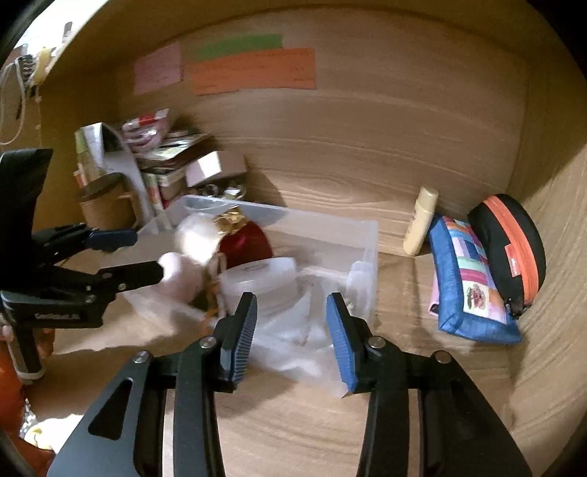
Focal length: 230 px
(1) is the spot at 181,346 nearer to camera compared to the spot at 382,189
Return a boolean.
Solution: true
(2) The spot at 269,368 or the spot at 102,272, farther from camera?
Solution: the spot at 269,368
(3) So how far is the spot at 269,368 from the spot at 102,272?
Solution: about 152 millimeters
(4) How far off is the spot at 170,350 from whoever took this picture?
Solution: about 188 millimeters
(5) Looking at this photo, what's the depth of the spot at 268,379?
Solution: about 173 millimeters
